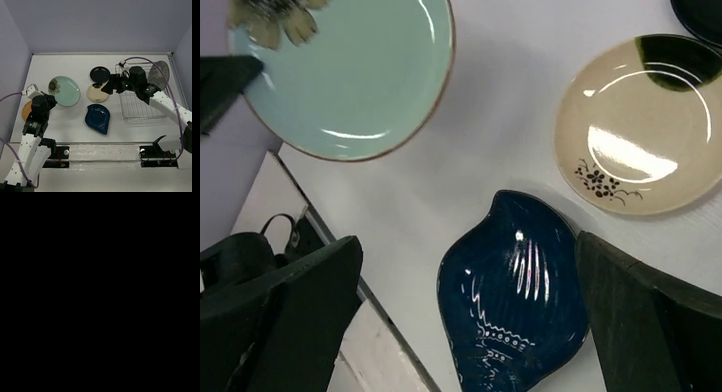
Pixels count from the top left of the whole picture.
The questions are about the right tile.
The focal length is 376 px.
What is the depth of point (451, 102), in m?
0.444
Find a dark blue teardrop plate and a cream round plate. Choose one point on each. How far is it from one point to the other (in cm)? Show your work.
Dark blue teardrop plate: pixel (516, 314), depth ≈ 33.8 cm
Cream round plate: pixel (650, 123), depth ≈ 31.3 cm
Offset across the image ≈ 20.1 cm
Depth offset = 33.8 - 31.3 = 2.5 cm
Distance = sqrt(offset across the image^2 + depth offset^2) = sqrt(20.1^2 + 2.5^2) = 20.3 cm
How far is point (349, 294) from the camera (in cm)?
13.6
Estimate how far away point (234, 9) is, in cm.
31.3
